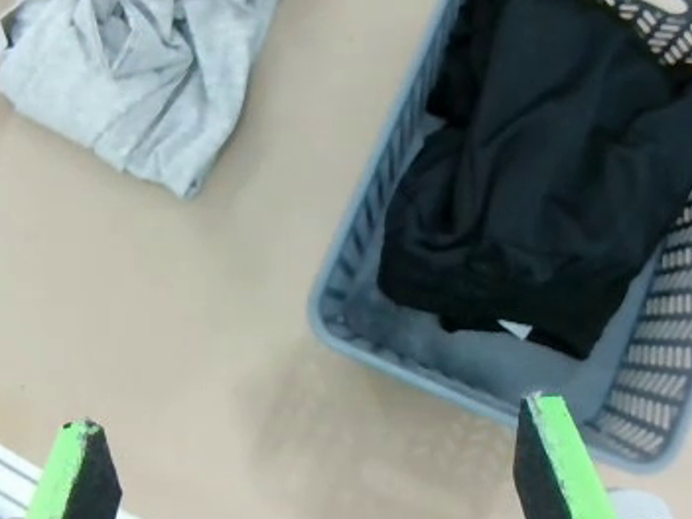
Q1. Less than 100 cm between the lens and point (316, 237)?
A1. yep

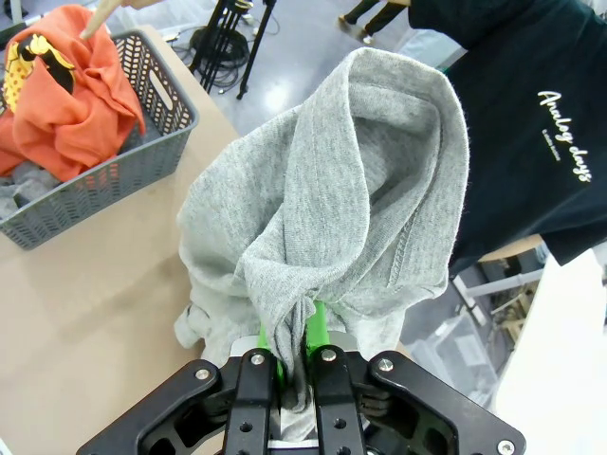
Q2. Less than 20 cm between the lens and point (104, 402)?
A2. nope

